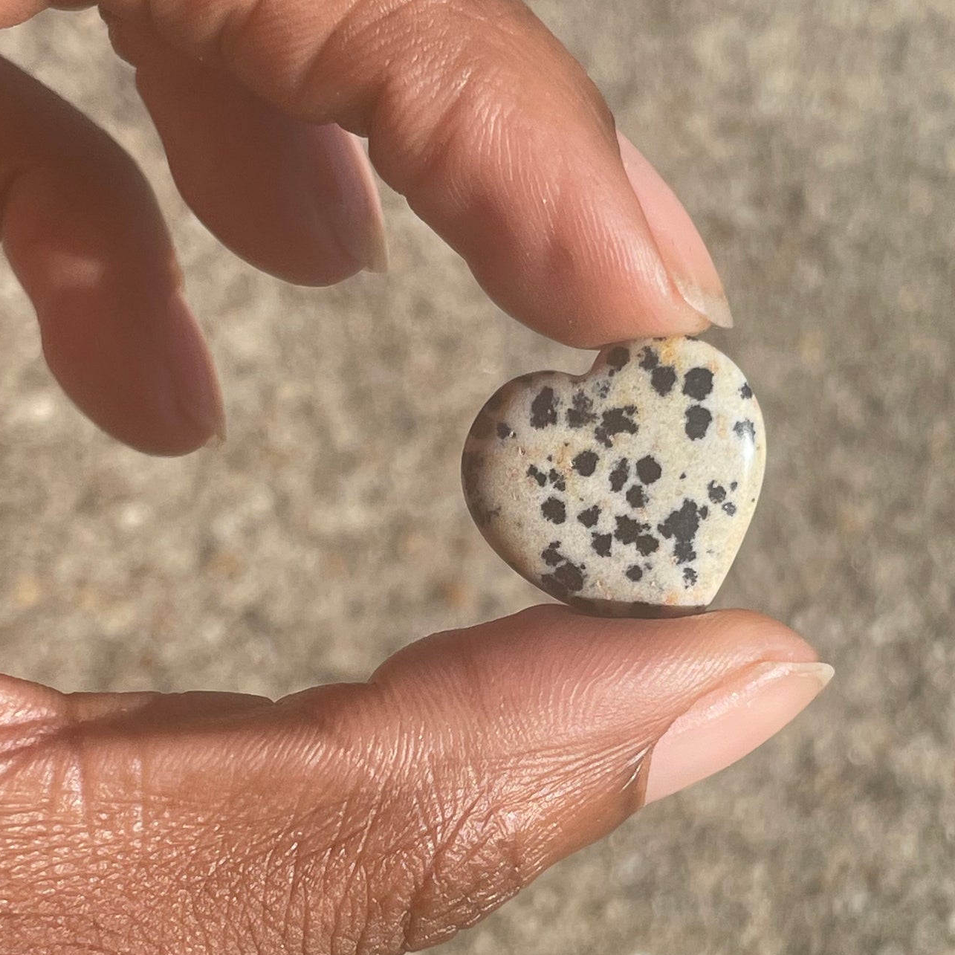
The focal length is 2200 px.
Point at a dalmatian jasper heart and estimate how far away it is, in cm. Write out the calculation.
Location: (619, 476)
Edges: (474, 519), (760, 438)
Apparent size = √((760 − 474)² + (519 − 438)²) = 297 px
Physical size ≈ 2.0 cm
Depth = focal length × physical size ÷ apparent size = 2200 × 2.0 ÷ 297 = 14.8 cm
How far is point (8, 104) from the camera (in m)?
0.171
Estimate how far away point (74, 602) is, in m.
0.182
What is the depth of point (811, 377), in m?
0.191
